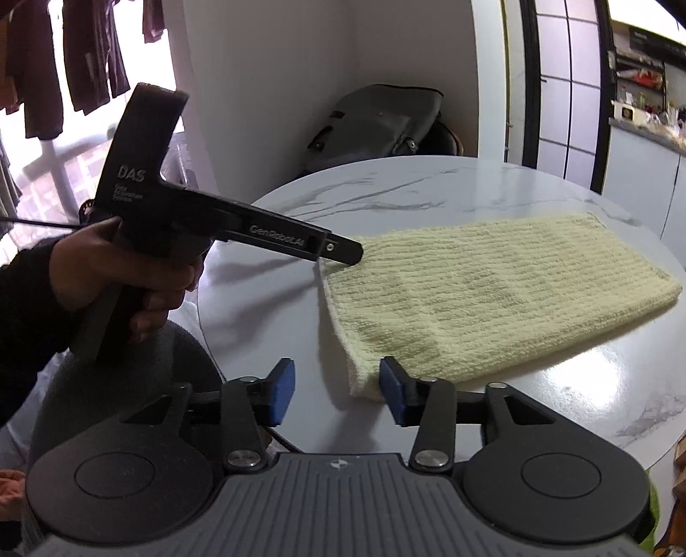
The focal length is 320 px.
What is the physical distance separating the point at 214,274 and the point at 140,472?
24.8 centimetres

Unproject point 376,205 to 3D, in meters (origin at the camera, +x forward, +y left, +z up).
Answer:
(0.360, -0.041, 0.098)

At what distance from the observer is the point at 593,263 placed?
0.229 metres

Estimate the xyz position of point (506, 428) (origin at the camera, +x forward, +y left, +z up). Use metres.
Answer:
(0.062, -0.039, -0.032)

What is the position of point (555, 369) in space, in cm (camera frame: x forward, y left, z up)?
(15.5, -12.9, -4.8)

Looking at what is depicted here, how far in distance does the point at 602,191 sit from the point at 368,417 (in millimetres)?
2172

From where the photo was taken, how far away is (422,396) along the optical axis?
0.313 ft

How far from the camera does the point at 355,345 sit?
0.187m

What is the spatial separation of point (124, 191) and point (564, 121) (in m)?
2.695

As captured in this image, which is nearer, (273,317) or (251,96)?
(273,317)

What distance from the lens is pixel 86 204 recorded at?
4.797 ft

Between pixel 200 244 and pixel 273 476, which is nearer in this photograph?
pixel 273 476

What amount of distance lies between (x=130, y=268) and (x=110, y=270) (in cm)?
1.4

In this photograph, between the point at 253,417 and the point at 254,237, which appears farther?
the point at 254,237

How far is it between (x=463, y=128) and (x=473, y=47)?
0.876ft

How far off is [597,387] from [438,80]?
96.9 centimetres

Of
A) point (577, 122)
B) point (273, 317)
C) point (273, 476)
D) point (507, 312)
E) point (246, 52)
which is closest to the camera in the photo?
point (273, 476)

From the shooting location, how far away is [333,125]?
0.876 meters

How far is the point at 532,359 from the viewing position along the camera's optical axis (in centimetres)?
16.4

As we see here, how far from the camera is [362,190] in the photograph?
405 mm

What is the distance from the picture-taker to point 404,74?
85.2cm

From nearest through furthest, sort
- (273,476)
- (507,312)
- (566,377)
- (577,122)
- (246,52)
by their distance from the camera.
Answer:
(273,476) < (566,377) < (507,312) < (246,52) < (577,122)

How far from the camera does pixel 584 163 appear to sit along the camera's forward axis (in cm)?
175.9
